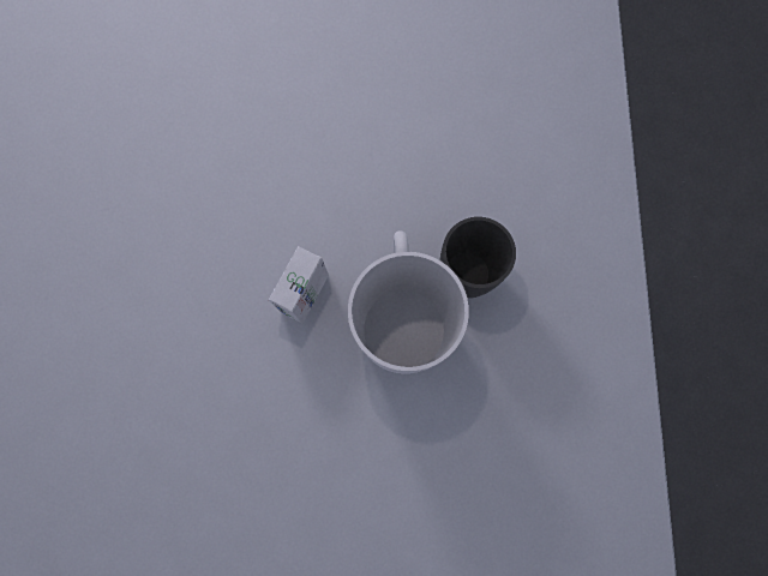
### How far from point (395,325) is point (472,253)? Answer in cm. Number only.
9.4

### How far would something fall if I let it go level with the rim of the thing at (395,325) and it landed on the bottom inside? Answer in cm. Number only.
10.5

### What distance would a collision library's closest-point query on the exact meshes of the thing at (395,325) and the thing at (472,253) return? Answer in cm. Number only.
0.6

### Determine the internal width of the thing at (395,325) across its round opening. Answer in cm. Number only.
7.8

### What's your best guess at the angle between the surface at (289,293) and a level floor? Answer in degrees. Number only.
0

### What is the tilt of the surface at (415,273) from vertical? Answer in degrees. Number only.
3

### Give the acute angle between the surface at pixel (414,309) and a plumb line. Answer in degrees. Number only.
90

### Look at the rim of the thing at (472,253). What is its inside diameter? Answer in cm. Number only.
5.0

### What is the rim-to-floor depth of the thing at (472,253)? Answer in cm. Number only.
7.6

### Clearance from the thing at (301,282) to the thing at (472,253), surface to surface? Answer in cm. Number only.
9.3

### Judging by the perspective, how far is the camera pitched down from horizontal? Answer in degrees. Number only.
79

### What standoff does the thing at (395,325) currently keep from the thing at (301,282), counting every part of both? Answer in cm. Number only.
4.0

